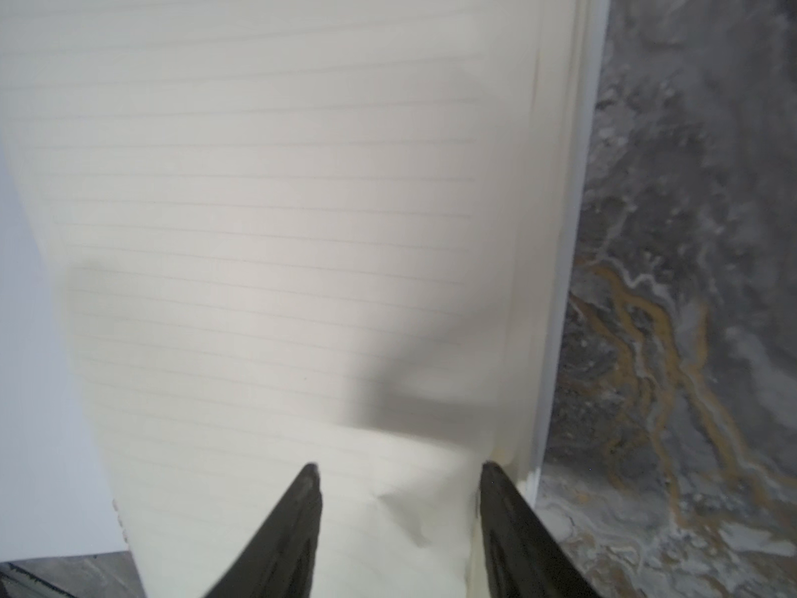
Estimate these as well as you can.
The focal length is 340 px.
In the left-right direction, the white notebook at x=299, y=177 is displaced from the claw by 1.2 inches to the left.
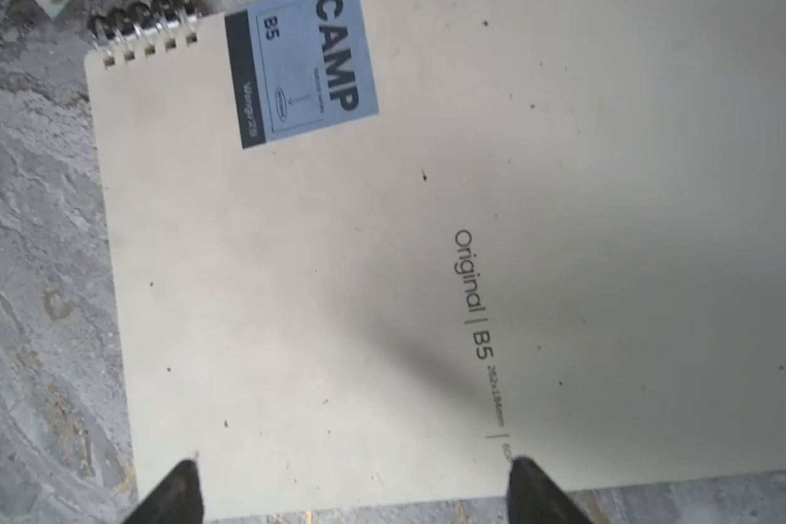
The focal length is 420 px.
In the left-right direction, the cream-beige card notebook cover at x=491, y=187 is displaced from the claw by 1.8 inches to the right.
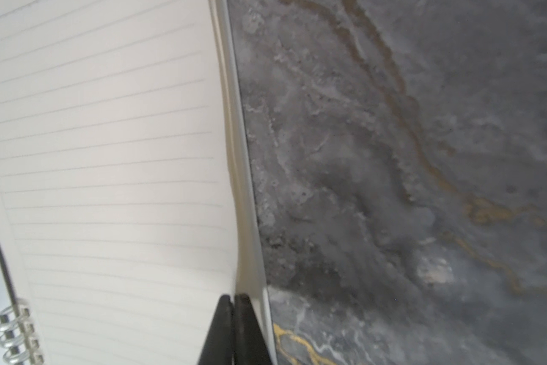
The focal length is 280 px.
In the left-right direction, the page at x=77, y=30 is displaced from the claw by 2.5 inches to the left.
